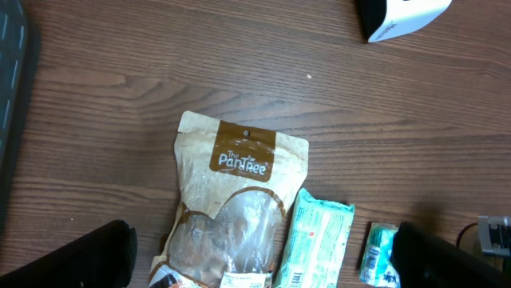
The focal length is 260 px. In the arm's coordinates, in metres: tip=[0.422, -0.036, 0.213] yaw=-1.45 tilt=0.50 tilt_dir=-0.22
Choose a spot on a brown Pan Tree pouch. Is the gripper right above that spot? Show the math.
Brown Pan Tree pouch: pixel (242, 162)
Going straight down, the gripper lands at: (224, 178)
Offset right in the image ≈ 0.020 m
Offset up in the image ≈ 0.016 m
Image right, in the arm's axes = (cos(yaw), sin(yaw)) = (cos(-1.45), sin(-1.45)) = (0.121, -0.993)
Image up, in the arm's axes = (-sin(yaw), cos(yaw)) = (0.993, 0.121)
Move = offset right * image right + offset up * image up = 0.020 * (0.121, -0.993) + 0.016 * (0.993, 0.121) = (0.018, -0.018) m
Target = tip + move = (0.422, -0.036) + (0.018, -0.018) = (0.440, -0.054) m
Distance to move = sqrt(0.018^2 + (-0.018)^2) = 0.025 m
Lined up (within 0.02 m)? 0.025 >= 0.02, so no
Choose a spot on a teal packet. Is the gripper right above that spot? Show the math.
Teal packet: pixel (314, 249)
Going straight down, the gripper lands at: (224, 178)
Offset right in the image ≈ 0.109 m
Offset up in the image ≈ -0.087 m
Image right, in the arm's axes = (cos(yaw), sin(yaw)) = (cos(-1.45), sin(-1.45)) = (0.121, -0.993)
Image up, in the arm's axes = (-sin(yaw), cos(yaw)) = (0.993, 0.121)
Move = offset right * image right + offset up * image up = 0.109 * (0.121, -0.993) + (-0.087) * (0.993, 0.121) = (-0.073, -0.119) m
Target = tip + move = (0.422, -0.036) + (-0.073, -0.119) = (0.349, -0.155) m
Distance to move = sqrt((-0.073)^2 + (-0.119)^2) = 0.140 m
Lined up (within 0.02 m)? 0.140 >= 0.02, so no
